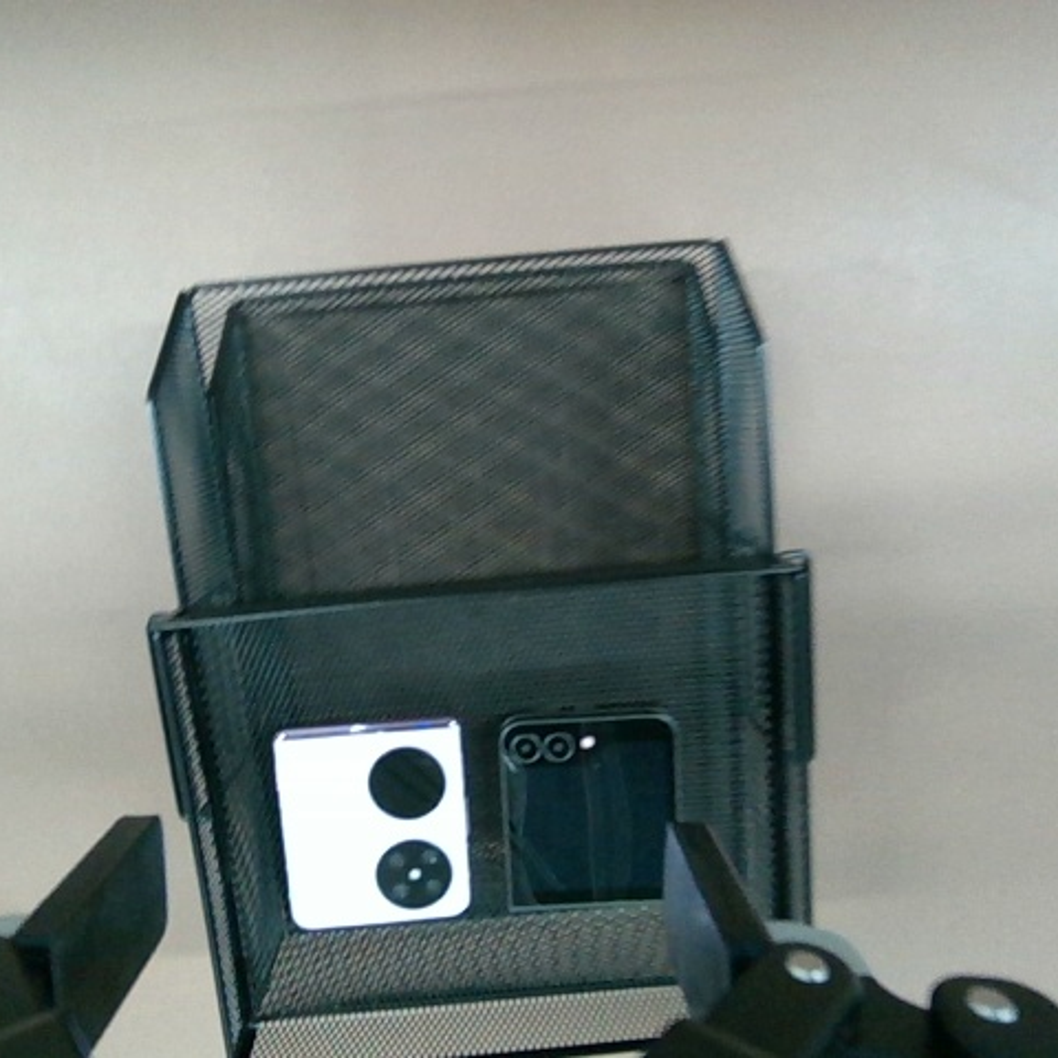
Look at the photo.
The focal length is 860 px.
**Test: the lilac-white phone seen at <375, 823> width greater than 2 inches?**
Yes

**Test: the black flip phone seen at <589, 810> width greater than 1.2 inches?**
Yes

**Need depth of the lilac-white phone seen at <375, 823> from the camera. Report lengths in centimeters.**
34.3 centimeters

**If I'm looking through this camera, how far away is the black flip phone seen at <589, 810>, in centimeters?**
34.4 centimeters

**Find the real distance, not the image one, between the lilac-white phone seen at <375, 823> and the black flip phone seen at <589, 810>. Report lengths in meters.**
0.086 meters

